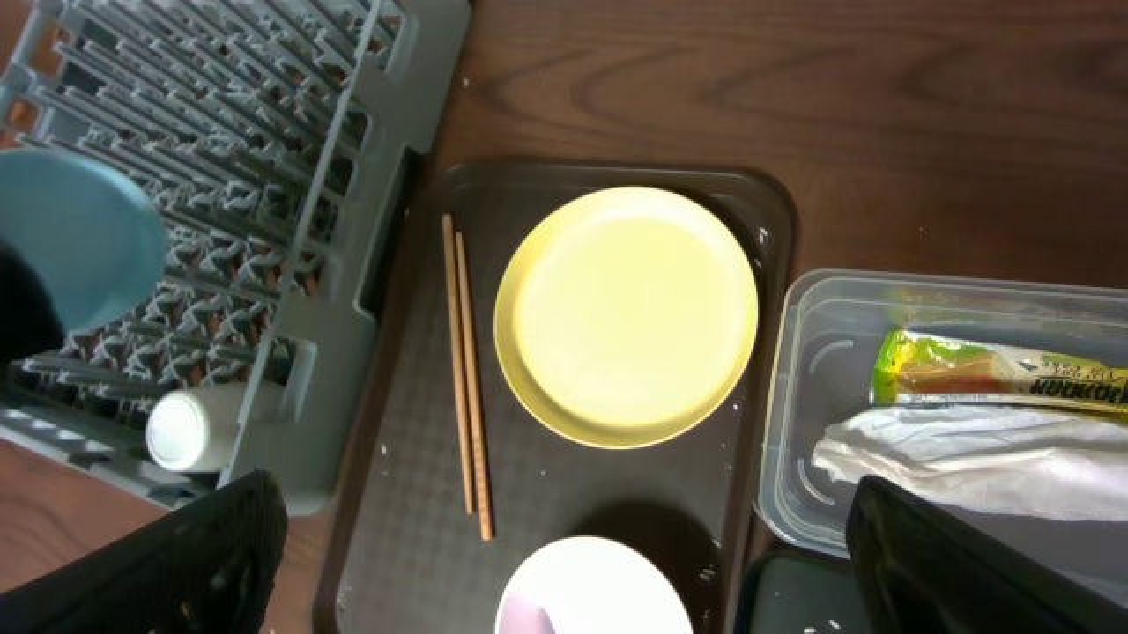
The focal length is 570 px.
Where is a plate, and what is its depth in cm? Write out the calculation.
Location: (624, 316)
Edges: (531, 412), (722, 222)
Apparent span = √((722 - 531)² + (412 - 222)²) = 269 px
Real span ≈ 18.7 cm
Distance from the camera = focal length · real span / apparent span = 570 · 18.7 / 269 = 39.6 cm
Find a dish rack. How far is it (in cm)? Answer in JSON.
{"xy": [256, 104], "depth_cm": 57.1}
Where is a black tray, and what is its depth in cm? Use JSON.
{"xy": [413, 575], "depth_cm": 42.2}
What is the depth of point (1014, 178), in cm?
35.2
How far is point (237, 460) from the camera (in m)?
0.383
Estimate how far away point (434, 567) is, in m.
0.417
